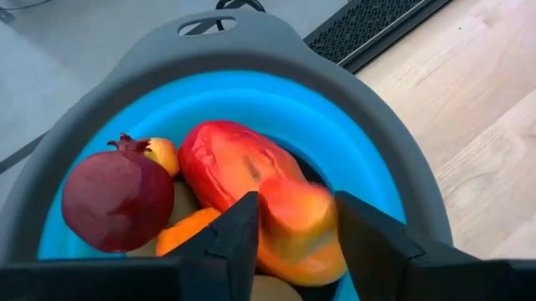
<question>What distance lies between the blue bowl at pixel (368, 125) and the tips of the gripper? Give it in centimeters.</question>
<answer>5.0 cm.</answer>
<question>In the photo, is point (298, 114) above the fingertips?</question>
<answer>Yes.</answer>
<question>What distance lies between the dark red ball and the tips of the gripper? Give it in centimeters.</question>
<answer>7.5 cm.</answer>
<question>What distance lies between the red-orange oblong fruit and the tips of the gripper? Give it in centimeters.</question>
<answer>3.3 cm.</answer>
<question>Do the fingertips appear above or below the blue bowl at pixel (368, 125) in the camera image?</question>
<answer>Below.</answer>
